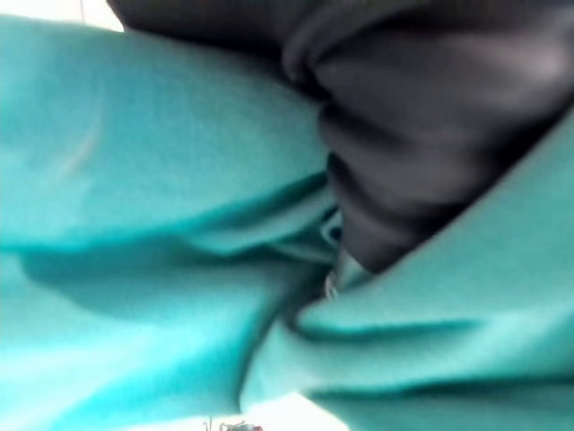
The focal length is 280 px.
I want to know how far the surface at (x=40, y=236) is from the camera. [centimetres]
8.7 centimetres

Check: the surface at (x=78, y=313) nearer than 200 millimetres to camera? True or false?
true

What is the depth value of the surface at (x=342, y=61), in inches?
2.0 inches

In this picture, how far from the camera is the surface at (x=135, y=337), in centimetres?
8.9 centimetres

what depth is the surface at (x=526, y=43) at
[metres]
0.051 metres

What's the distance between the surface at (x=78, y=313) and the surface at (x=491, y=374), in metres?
0.116 metres

